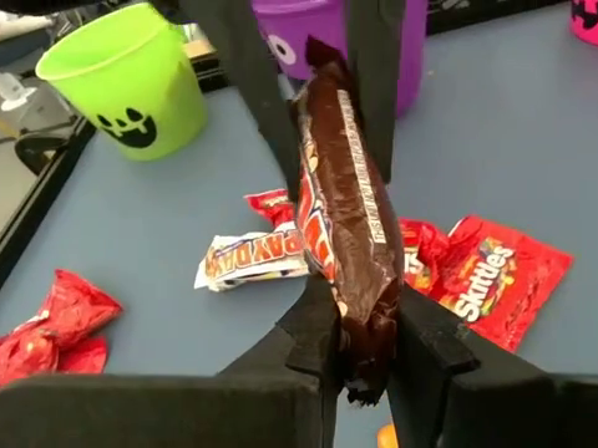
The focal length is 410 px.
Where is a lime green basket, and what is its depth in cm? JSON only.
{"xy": [116, 67], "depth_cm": 36.2}
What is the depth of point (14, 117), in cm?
293.7
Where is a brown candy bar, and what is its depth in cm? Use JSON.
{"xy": [346, 222], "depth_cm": 8.8}
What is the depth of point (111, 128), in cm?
40.9
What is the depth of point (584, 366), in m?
0.206
